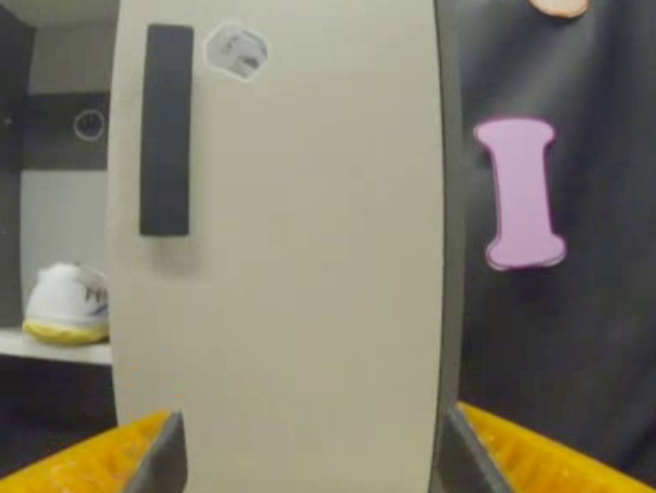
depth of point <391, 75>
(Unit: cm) 39.3 cm.
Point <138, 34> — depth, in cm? Its depth is about 35.8 cm.
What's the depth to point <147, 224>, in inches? About 13.5 in.
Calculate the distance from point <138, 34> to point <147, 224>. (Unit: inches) I'd say 6.4 in.
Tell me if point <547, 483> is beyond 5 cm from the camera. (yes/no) yes
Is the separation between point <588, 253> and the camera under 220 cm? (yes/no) yes
